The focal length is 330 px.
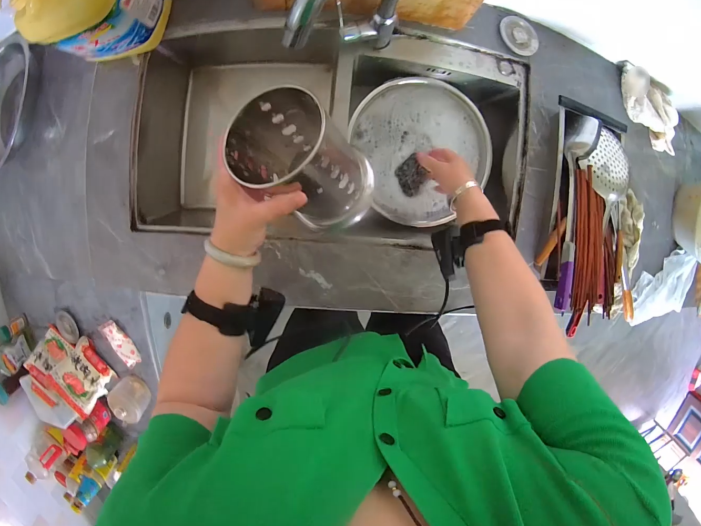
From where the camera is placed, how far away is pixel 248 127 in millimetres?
293

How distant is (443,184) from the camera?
481mm

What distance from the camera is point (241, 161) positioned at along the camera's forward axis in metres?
0.30

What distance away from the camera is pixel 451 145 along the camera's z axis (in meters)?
0.62

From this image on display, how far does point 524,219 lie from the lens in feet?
1.77

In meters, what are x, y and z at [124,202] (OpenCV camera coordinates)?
(-0.417, -0.111, 0.484)

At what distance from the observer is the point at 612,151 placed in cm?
42.2

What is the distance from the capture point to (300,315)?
68.5 centimetres

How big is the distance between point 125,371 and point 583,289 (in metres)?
0.99

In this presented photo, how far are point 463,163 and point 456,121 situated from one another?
0.654 feet

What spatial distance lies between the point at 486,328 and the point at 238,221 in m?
0.30

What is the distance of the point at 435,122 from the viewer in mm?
600

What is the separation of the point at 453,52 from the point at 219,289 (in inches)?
21.05

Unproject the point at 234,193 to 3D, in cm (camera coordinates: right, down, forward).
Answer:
(-10.8, -6.5, 28.5)

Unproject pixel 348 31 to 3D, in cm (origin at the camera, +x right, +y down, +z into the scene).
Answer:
(-0.3, -34.4, 39.1)

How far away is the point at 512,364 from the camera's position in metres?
0.28
